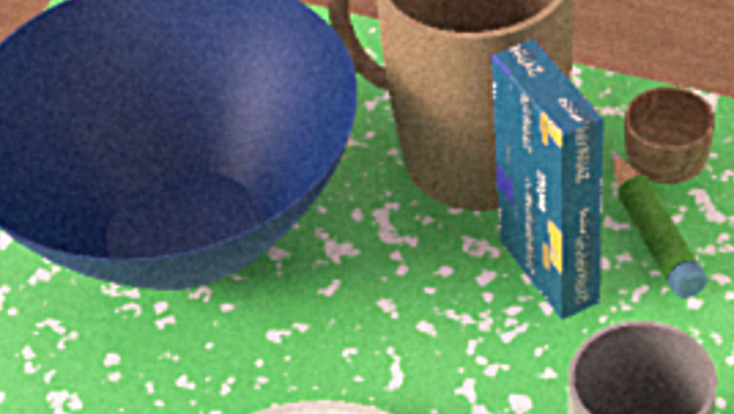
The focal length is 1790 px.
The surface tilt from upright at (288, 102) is 34°.
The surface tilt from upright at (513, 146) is 0°.
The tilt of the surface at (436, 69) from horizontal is 89°.
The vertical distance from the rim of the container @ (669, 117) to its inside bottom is 0.7 inches.
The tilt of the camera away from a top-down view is 43°.
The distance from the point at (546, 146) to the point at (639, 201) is 4.1 inches.
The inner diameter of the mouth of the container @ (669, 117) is 1.5 inches.
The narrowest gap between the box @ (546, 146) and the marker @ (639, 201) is 1.2 inches.
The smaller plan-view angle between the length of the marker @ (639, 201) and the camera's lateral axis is 72°.
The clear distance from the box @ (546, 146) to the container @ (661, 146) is 2.1 inches.
